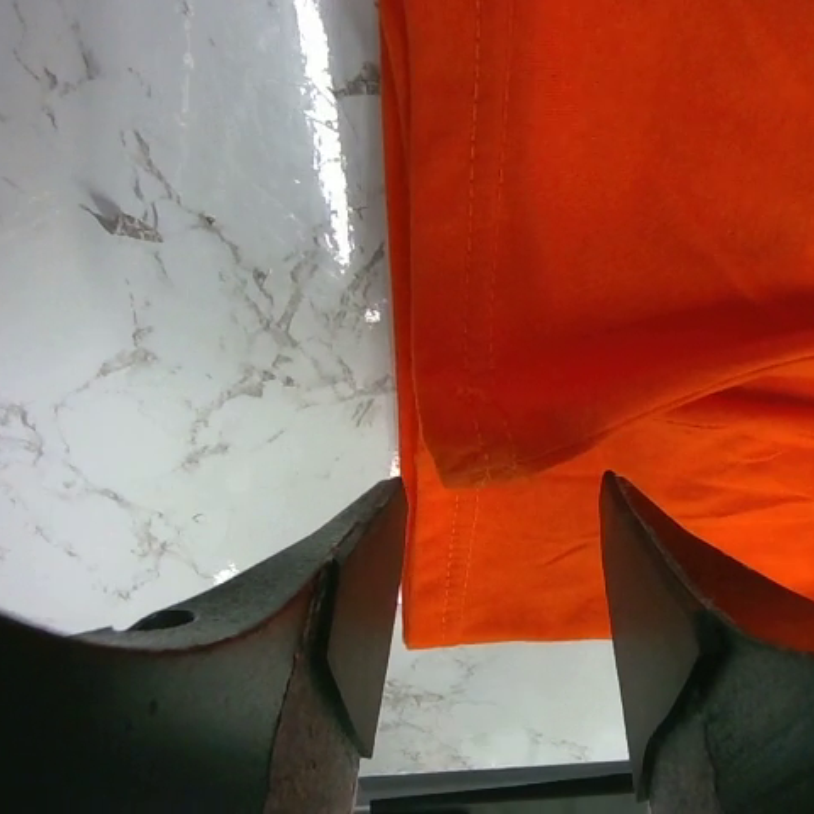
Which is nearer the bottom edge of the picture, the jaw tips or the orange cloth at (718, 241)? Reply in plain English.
The jaw tips are nearer the bottom of the picture than the orange cloth at (718, 241).
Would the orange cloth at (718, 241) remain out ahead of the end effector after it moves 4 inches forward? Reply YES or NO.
NO
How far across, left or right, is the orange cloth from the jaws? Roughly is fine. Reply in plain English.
From here, 2 inches right.
